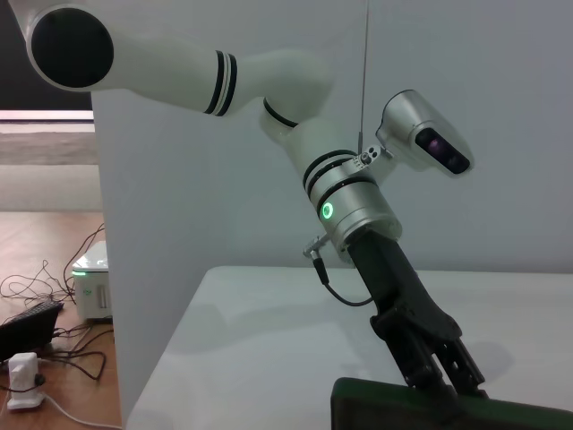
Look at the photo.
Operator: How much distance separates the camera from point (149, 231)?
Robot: 33.2 inches
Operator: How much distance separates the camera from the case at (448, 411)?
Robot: 14.6 inches
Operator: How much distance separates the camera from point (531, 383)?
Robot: 21.2 inches
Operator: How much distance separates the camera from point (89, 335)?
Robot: 89.4 inches
